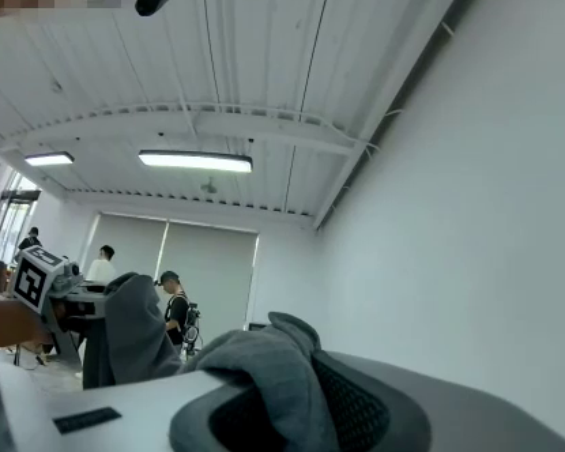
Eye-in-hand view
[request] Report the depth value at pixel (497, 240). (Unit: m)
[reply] Roughly 0.48 m
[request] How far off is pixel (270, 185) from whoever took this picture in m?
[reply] Roughly 2.85 m
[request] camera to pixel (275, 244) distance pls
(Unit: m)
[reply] Roughly 3.40 m
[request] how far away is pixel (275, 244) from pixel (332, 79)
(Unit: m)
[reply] Roughly 2.52 m
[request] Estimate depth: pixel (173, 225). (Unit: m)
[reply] Roughly 3.63 m
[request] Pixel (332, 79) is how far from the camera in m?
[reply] Roughly 1.36 m
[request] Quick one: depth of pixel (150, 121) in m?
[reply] Roughly 1.77 m
